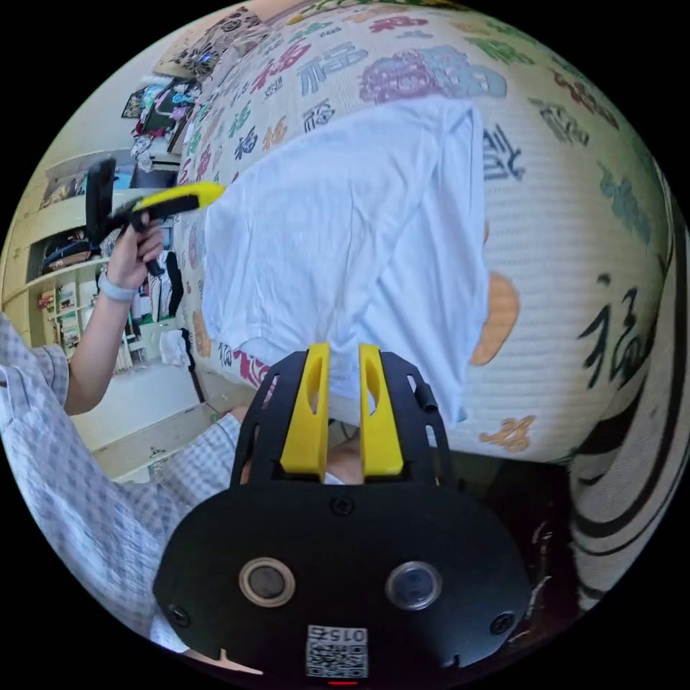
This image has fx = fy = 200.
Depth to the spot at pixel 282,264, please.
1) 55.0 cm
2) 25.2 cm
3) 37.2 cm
2
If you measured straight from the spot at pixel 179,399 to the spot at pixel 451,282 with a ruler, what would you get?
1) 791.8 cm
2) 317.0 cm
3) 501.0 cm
2
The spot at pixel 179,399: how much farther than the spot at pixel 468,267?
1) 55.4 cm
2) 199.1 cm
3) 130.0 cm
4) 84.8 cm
2
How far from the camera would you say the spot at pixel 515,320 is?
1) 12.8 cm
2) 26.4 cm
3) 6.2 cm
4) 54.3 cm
1
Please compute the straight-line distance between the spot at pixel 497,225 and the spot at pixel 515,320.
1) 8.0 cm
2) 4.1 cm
1
